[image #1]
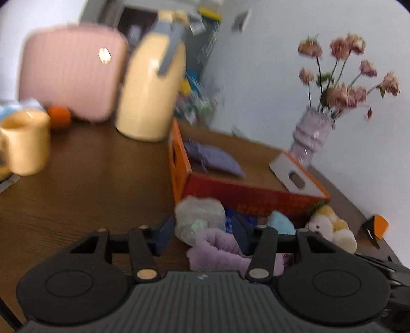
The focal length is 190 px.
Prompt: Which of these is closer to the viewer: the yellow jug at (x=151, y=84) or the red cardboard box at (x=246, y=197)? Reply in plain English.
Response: The closer one is the red cardboard box.

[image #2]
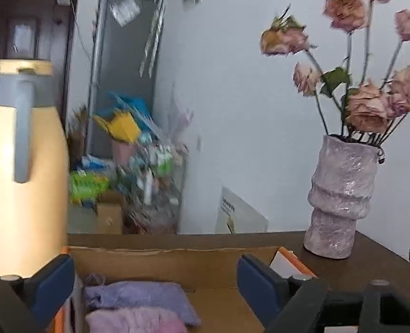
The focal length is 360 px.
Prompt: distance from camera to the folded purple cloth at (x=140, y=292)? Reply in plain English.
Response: Looks like 413 millimetres.

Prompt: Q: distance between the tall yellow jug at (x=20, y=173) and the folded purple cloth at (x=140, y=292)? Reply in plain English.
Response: It comes to 207 millimetres.

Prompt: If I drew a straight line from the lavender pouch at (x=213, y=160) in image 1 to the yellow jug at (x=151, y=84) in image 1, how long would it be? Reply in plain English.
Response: The distance is about 207 millimetres.

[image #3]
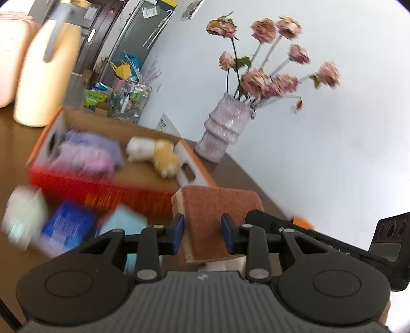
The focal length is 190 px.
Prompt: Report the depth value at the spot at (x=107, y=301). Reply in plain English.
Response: The depth is 42 millimetres.

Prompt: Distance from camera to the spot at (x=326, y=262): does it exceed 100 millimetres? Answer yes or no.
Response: no

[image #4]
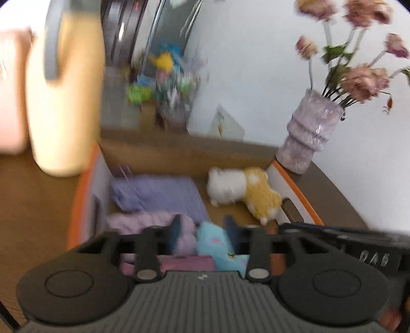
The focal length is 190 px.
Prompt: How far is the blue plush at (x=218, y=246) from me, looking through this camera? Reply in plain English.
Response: Looks like 198 millimetres.

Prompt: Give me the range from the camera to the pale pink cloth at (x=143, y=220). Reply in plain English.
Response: That's 200 millimetres.

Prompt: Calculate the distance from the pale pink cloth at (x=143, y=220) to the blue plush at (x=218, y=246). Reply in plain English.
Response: My estimate is 86 millimetres.

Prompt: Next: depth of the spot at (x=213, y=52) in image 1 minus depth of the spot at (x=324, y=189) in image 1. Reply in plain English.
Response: Roughly 2047 millimetres farther from the camera.

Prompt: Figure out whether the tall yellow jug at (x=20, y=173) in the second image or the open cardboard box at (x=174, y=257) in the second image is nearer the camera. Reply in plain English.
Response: It looks like the tall yellow jug is nearer.

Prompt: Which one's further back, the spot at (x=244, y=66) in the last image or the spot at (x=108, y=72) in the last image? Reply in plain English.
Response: Probably the spot at (x=108, y=72) in the last image.

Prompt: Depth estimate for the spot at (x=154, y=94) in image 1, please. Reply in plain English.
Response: Its depth is about 378 millimetres.

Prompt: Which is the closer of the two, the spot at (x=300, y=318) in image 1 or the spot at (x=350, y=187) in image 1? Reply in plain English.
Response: Closer: the spot at (x=300, y=318) in image 1

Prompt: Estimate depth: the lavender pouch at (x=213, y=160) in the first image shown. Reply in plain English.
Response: About 386 millimetres from the camera.

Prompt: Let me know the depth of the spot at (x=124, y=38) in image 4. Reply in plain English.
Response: It's 3077 millimetres away.

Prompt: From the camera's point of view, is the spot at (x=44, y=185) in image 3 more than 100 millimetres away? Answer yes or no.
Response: yes

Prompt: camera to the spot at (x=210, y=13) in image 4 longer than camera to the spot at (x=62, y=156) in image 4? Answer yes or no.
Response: yes

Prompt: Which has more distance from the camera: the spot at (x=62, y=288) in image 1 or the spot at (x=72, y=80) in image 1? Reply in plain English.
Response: The farther one is the spot at (x=72, y=80) in image 1.

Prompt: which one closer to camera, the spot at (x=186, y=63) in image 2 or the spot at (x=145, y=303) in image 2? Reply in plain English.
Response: Looks like the spot at (x=145, y=303) in image 2.

